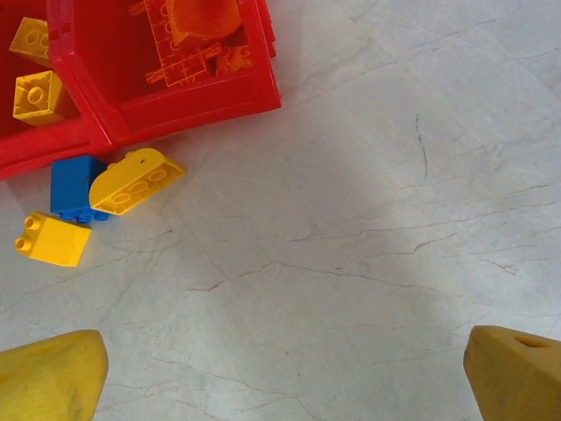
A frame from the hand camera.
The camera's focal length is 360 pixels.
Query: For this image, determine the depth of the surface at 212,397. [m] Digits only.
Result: 0.239
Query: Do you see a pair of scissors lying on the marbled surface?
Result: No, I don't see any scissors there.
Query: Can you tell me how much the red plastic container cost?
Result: I can't tell its price from what I see.
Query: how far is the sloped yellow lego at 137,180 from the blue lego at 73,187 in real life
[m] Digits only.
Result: 0.049
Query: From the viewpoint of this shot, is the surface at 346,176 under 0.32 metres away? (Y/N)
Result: Y
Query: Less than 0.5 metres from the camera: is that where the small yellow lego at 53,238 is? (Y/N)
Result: Y
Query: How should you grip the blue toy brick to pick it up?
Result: Firmly, by two opposite sides.
